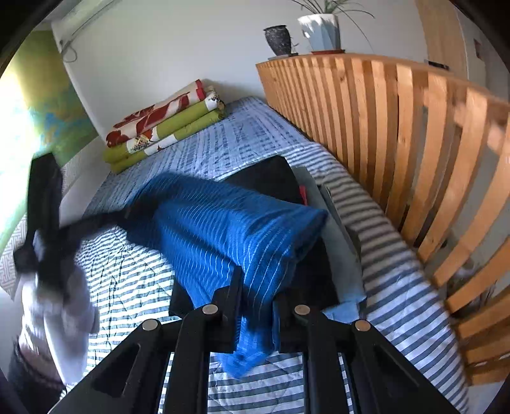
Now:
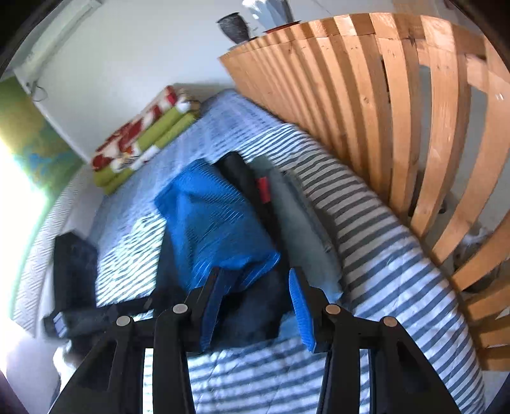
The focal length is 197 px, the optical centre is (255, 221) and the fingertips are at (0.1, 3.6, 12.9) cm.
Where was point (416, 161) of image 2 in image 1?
[432, 199]
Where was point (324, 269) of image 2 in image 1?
[352, 275]
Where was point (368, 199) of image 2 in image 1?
[384, 224]
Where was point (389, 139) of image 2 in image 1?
[413, 176]
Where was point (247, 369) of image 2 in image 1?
[258, 365]
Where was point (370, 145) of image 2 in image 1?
[395, 178]
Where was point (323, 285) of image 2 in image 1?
[350, 288]
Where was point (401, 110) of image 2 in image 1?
[431, 155]
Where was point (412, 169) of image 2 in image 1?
[428, 205]
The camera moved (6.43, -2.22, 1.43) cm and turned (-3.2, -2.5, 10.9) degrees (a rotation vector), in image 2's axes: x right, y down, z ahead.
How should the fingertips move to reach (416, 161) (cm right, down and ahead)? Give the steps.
Match in image 1: (432, 199)
Lens distortion: too large to triangulate
Estimated depth ≈ 17.5 cm
Right of the camera ≈ 19.9 cm
Down from the camera ≈ -7.4 cm
From the fingertips = (right, down, depth) - fingertips = (19.9, -7.4, 17.5) - (0.1, 3.6, 12.9) = (19.8, -11.0, 4.6) cm
Between the fingers? no
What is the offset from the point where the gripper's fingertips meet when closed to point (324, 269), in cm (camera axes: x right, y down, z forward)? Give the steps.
Match in image 1: (352, 275)
Lens distortion: too large to triangulate
Estimated depth ≈ 19.1 cm
Right of the camera ≈ 7.0 cm
Down from the camera ≈ 5.0 cm
From the fingertips = (right, down, depth) - fingertips = (7.0, 5.0, 19.1) - (0.1, 3.6, 12.9) = (6.9, 1.4, 6.2) cm
Between the fingers? no
